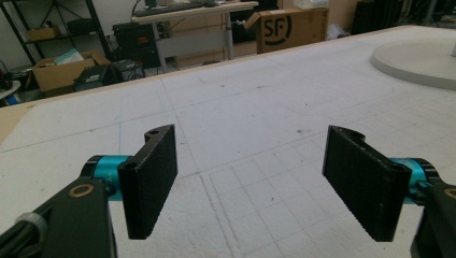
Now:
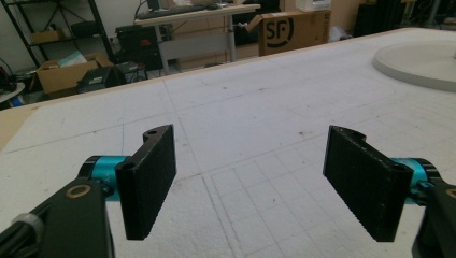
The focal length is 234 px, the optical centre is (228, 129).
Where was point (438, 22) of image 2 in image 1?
[435, 19]
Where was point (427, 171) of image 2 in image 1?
[426, 171]
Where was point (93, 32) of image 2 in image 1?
[89, 30]
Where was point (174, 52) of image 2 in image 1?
[172, 49]
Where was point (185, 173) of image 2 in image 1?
[183, 172]
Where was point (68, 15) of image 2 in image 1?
[64, 12]
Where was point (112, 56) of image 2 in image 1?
[109, 54]
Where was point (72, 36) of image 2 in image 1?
[68, 33]
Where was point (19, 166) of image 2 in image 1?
[15, 165]
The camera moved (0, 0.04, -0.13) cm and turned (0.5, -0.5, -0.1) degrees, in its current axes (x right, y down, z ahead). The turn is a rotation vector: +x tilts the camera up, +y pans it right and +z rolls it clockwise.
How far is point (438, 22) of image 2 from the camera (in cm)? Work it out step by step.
In image 1: (435, 19)
Lens distortion: small
Without the rotation = (435, 19) rotated by (-0.5, 0.5, 0.1) degrees = (438, 21)
Parallax in y = 21 - 22 = -1 px, too small to triangulate
Depth by eye ~ 284.5 cm
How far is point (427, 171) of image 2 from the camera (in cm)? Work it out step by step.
In image 1: (426, 171)
Lens distortion: small
Without the rotation = (426, 171) rotated by (-0.5, 0.5, 0.1) degrees = (430, 174)
Parallax in x = 430 - 427 = 3 px, too small to triangulate
Depth by eye ~ 7.1 cm
